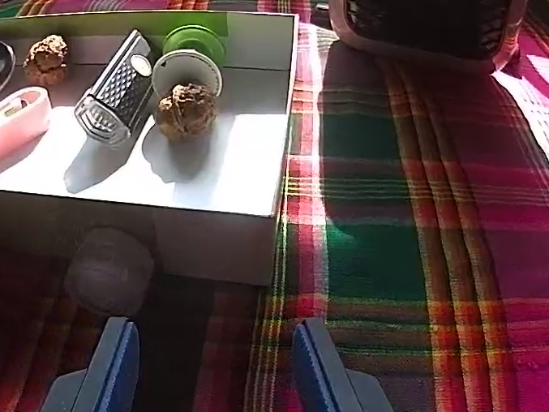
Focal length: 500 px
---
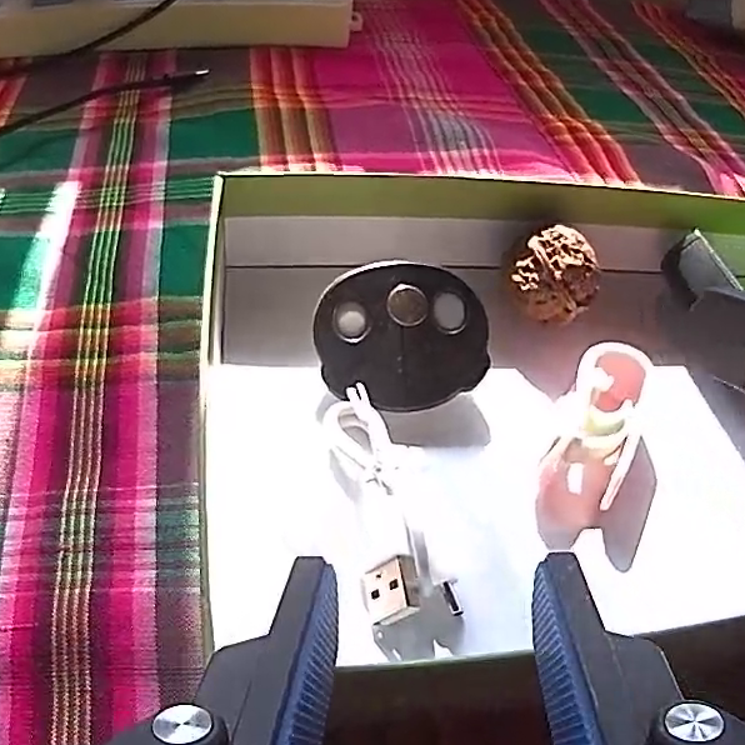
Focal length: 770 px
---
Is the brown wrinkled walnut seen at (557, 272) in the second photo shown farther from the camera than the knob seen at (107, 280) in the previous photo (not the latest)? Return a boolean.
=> true
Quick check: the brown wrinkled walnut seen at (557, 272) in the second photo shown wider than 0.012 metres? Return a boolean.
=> true
